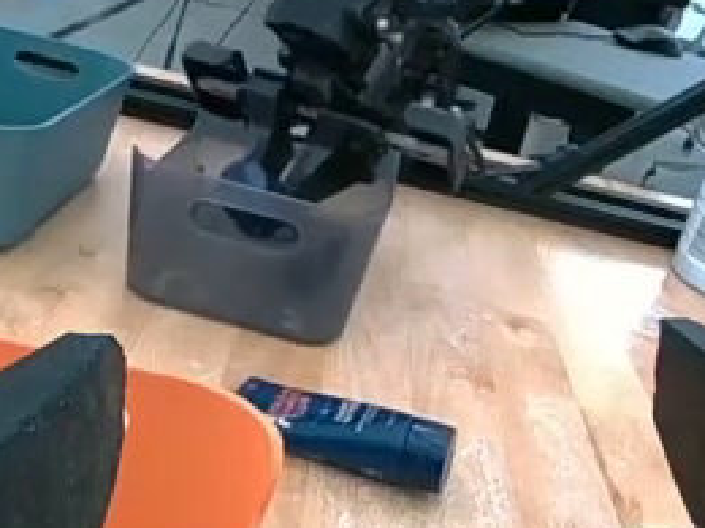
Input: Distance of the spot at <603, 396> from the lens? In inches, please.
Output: 20.0 inches
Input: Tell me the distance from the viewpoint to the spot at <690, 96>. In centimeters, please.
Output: 74.1 centimeters
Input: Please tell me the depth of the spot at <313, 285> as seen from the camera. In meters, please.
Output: 0.464 meters
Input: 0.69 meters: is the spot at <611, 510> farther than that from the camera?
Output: No
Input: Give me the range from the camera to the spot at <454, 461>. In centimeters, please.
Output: 41.6 centimeters
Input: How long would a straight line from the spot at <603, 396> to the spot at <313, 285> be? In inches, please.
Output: 7.1 inches
